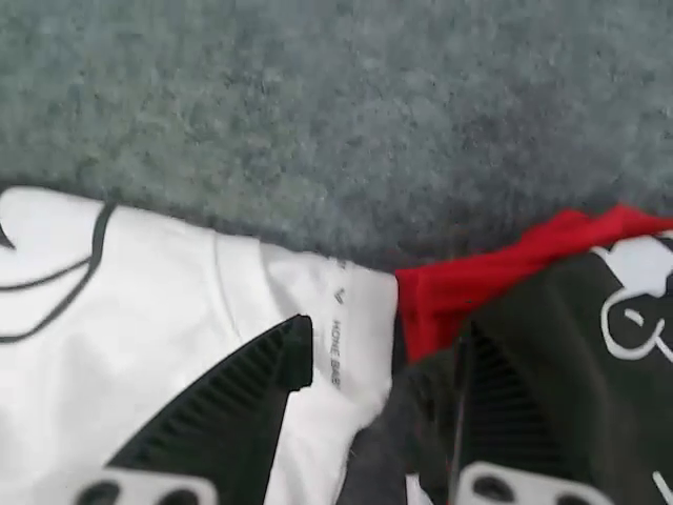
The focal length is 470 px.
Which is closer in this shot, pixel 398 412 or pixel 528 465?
pixel 528 465

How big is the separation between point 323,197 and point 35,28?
0.144m

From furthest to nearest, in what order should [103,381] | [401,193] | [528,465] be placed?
[401,193], [103,381], [528,465]

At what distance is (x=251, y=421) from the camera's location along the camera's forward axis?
0.303 feet

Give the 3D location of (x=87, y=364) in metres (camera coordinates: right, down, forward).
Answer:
(-0.104, 0.045, 0.191)

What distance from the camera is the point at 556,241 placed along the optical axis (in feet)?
0.613

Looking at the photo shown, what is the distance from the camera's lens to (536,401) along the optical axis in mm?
95

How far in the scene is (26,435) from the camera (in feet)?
0.607

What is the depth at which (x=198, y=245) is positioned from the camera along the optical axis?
0.650 ft

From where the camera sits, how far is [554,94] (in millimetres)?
241

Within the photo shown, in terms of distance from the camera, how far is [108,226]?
0.197m

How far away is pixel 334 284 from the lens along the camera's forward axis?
19.6 cm

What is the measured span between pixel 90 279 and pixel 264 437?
13.4 cm

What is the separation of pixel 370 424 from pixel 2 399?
0.148 meters

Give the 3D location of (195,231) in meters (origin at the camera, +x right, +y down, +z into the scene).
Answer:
(-0.064, -0.009, 0.200)

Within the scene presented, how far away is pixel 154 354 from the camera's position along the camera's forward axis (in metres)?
0.193

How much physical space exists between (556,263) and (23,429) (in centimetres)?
21.5

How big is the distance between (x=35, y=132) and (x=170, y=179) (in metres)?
0.058

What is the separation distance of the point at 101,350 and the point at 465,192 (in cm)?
17.4

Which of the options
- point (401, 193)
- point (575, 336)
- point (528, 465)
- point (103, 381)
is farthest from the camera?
point (401, 193)

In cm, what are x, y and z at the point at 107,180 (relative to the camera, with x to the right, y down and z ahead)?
(-10.1, -3.1, 20.2)

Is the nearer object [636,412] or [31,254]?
[636,412]

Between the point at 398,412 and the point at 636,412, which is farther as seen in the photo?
the point at 398,412
